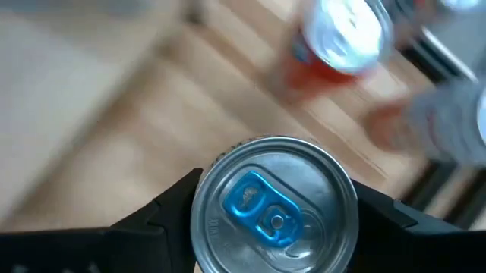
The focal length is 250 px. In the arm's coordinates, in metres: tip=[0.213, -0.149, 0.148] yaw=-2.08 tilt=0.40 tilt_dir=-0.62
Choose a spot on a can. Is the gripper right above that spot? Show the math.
Can: at (274, 213)
Going straight down, the gripper lands at: (271, 178)
Offset right in the image ~ -0.003 m
Offset up in the image ~ -0.006 m
Image right, in the arm's axes = (cos(yaw), sin(yaw)) = (cos(-2.08), sin(-2.08)) = (-0.487, -0.873)
Image up, in the arm's axes = (-sin(yaw), cos(yaw)) = (0.873, -0.487)
Move = offset right * image right + offset up * image up = -0.003 * (-0.487, -0.873) + (-0.006) * (0.873, -0.487) = (-0.004, 0.006) m
Target = tip + move = (0.213, -0.149) + (-0.004, 0.006) = (0.209, -0.143) m
Distance to move = sqrt((-0.004)**2 + 0.006**2) = 0.007 m
Lined up (within 0.02 m)? 0.007 < 0.02, so yes
